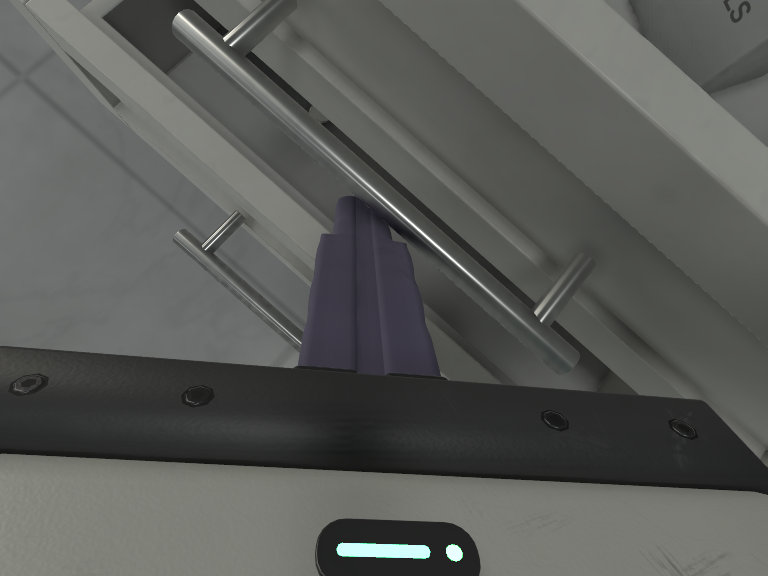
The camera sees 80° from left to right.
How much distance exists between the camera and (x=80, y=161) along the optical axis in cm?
94.4

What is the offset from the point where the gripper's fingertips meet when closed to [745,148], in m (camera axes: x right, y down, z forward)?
(0.104, -0.006, -0.089)

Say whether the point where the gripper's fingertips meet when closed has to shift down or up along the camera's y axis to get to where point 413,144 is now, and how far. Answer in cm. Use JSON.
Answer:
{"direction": "up", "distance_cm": 3.9}

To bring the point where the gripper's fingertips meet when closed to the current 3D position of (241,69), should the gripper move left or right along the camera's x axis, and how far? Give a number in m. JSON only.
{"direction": "left", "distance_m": 0.042}

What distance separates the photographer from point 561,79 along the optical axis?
124 mm

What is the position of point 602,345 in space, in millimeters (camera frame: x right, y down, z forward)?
(114, 30, 237)

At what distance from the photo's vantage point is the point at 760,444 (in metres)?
0.221

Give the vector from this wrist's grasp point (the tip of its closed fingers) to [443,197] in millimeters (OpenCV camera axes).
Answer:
(41, -16, 24)

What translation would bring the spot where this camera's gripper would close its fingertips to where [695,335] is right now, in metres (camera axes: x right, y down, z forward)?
(0.140, 0.049, -0.018)

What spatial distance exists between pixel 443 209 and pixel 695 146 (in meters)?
0.135

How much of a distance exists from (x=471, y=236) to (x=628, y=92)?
0.131 meters

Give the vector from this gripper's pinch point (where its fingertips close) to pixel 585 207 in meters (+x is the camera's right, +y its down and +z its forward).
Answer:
(0.088, -0.001, -0.034)

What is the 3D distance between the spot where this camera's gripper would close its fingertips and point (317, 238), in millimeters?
48

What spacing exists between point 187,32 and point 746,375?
258 mm

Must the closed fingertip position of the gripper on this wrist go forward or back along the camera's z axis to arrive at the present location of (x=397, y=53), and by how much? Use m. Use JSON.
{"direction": "back", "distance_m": 0.028}

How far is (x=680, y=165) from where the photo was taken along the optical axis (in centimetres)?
11.9

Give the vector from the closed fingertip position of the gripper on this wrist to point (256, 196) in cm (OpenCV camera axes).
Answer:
(-5.8, -2.0, 4.0)

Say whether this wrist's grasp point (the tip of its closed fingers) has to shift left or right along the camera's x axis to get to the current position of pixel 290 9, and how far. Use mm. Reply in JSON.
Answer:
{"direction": "left", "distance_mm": 26}

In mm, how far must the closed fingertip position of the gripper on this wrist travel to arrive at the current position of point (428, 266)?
167

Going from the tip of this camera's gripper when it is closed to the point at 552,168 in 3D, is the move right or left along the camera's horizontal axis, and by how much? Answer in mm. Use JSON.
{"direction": "right", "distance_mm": 73}
